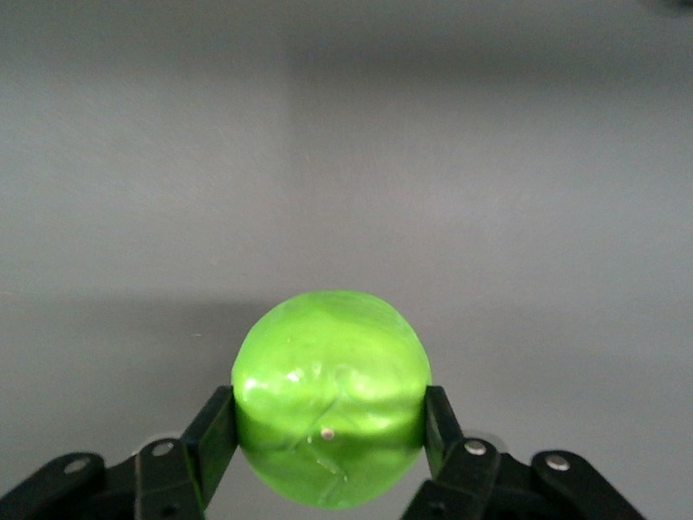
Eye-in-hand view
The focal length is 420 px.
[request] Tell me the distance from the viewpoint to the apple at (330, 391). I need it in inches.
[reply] 5.0 in
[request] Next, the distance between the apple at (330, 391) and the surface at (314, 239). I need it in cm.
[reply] 22.1 cm
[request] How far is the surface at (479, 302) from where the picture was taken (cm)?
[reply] 34.6 cm
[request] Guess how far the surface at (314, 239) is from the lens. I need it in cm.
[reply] 33.9 cm
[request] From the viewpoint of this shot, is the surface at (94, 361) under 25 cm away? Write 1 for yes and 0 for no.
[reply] 0
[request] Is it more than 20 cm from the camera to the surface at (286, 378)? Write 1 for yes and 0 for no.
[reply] 0
